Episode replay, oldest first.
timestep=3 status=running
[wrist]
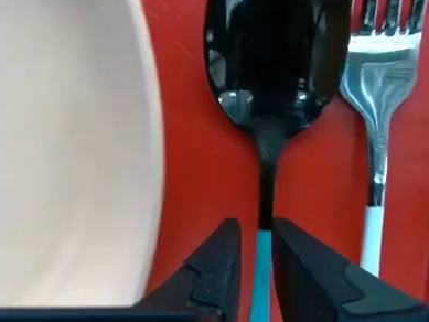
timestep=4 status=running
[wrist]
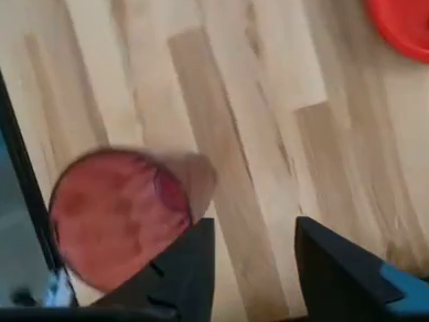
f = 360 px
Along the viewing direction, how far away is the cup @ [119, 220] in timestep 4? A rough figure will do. 22 centimeters
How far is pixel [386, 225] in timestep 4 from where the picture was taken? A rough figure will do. 34 centimeters
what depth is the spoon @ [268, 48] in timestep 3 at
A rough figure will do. 11 centimeters
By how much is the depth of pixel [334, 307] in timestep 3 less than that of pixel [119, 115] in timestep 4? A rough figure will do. 31 centimeters
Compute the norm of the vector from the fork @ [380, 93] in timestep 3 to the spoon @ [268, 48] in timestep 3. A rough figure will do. 4 centimeters
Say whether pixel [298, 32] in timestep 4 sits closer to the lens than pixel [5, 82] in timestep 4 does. yes
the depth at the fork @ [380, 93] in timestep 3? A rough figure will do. 11 centimeters
